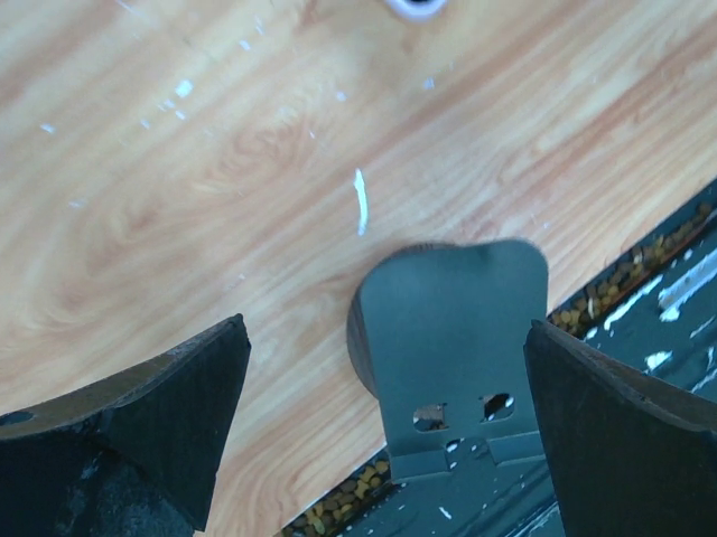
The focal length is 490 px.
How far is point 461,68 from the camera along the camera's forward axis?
254mm

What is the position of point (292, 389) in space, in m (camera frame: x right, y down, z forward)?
(-0.034, 0.064, 0.257)

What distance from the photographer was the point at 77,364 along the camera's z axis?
256mm

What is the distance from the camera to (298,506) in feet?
0.850

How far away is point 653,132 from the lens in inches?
10.08

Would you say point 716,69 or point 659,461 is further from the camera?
point 716,69

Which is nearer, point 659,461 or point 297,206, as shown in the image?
point 659,461

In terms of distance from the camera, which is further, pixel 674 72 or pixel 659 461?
pixel 674 72

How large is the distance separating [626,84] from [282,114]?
0.187 m

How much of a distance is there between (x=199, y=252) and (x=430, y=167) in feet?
0.420

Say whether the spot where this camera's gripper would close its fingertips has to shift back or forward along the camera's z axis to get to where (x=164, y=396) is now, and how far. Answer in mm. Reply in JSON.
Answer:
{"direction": "back", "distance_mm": 54}

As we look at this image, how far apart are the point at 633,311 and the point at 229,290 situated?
22.1cm

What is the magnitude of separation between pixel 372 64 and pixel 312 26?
3.6cm

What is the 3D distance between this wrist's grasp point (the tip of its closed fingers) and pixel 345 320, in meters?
0.109

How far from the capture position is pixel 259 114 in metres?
0.253

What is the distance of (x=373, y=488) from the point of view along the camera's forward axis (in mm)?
276

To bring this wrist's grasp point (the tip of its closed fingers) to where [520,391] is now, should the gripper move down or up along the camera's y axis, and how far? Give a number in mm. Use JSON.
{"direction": "down", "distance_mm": 31}

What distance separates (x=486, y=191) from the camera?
0.839 feet

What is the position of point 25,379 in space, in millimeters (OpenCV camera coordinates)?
(-170, 57, 256)

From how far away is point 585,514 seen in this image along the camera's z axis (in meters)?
0.103

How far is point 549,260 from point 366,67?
14.1cm

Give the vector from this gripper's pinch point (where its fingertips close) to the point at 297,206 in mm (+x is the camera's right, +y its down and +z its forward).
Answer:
(-40, -51, 106)

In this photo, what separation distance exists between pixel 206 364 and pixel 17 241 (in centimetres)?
19.7

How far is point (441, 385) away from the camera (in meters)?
0.188

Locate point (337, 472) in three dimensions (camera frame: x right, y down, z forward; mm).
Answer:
(-11, 110, 259)
